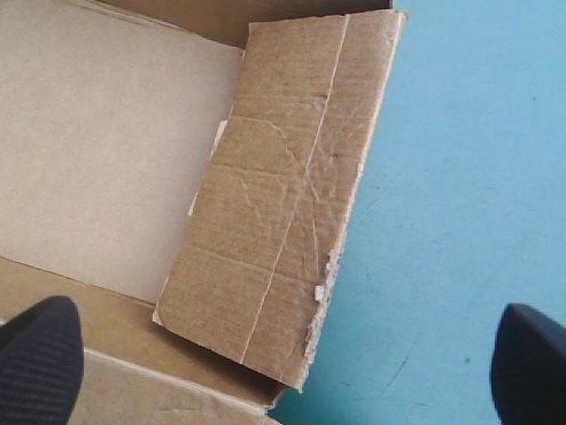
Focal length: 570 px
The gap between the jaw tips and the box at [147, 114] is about 10.7 inches.
